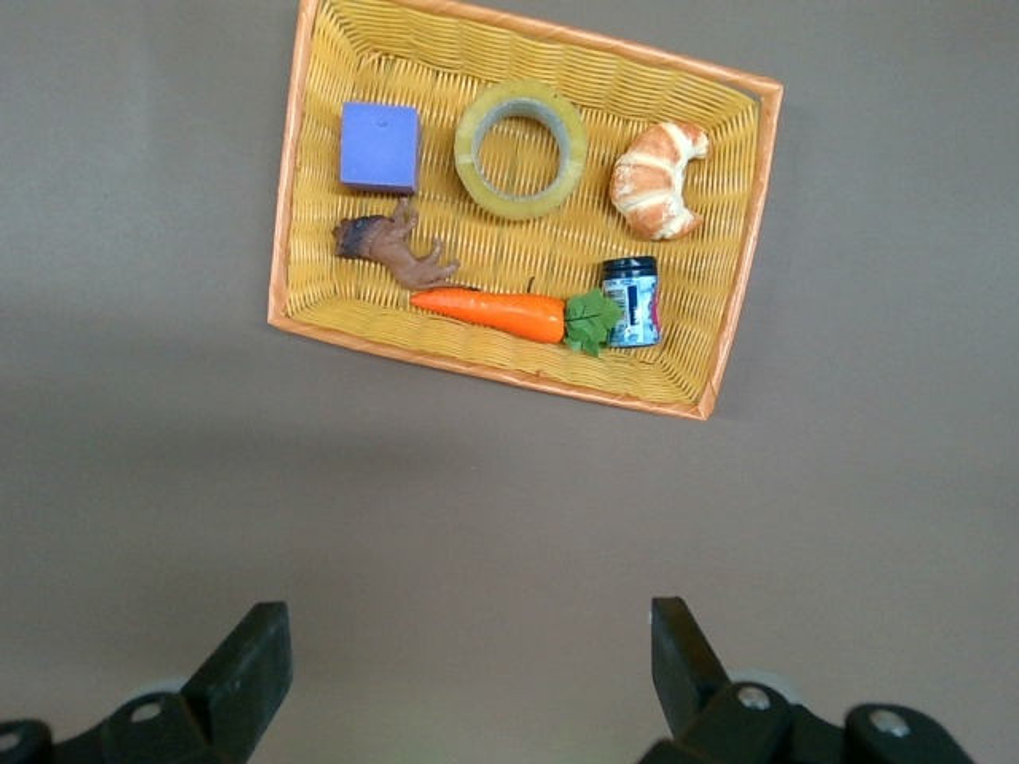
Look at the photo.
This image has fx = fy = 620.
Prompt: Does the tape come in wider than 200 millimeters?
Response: no

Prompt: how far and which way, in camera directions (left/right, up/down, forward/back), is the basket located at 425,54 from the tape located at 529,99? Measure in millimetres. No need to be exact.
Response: 88 millimeters to the left; 48 millimeters up; 20 millimeters forward

